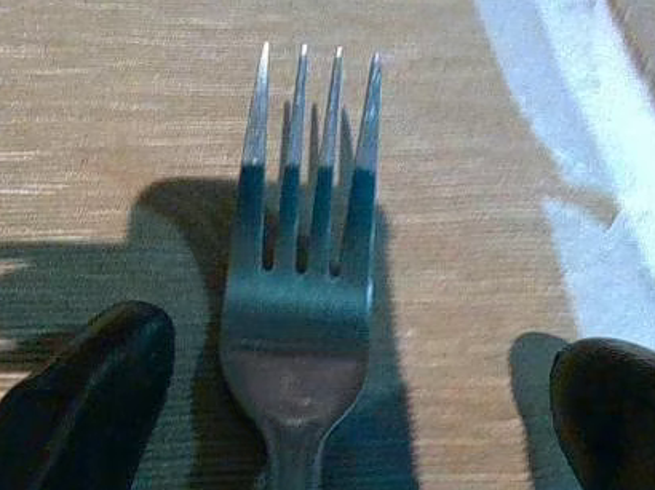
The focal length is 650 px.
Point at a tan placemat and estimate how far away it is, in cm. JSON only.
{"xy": [75, 192], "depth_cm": 12.8}
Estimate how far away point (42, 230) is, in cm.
12.3
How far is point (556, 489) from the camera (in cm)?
11.0
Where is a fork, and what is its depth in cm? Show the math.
Pixel: (296, 316)
Edges: (223, 365), (364, 375)
Size in the image = √((364 − 223)² + (375 − 365)²) = 141 px
Actual size ≈ 2.4 cm
Depth = focal length × actual size / size in the image = 650 × 2.4 / 141 = 11.1 cm
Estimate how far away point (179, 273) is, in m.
0.121
